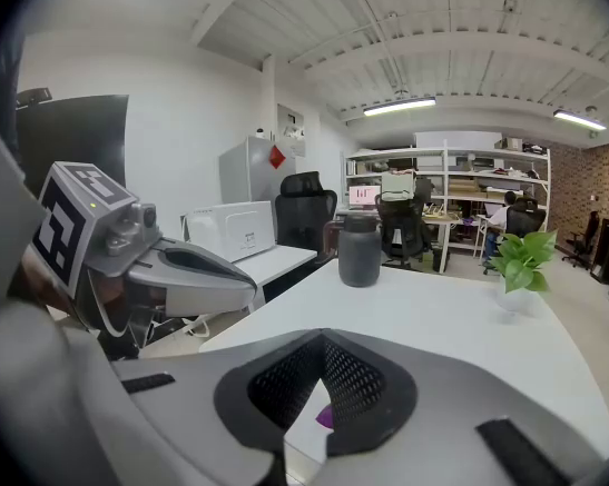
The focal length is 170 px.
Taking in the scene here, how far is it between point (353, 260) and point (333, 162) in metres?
2.823

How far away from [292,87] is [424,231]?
2.351 m

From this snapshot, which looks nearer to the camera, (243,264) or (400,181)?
(243,264)

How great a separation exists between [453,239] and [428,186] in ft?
4.241

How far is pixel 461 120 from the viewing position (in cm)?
188.7

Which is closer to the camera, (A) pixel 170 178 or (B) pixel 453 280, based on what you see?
(B) pixel 453 280

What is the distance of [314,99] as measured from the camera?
2063 millimetres

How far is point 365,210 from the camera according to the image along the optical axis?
9.194 ft

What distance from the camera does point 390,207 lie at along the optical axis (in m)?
1.481

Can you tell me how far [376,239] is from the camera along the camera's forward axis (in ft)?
1.504

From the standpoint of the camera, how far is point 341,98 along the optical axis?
2.415m

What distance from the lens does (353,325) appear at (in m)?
0.352

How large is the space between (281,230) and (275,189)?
35.5cm

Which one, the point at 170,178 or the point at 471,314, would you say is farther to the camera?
the point at 170,178

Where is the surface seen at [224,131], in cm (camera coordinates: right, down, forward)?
(-77.9, -104.1, 136.1)

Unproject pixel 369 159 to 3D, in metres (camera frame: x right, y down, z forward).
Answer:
(1.336, -1.776, 3.158)

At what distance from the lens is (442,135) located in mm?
2488
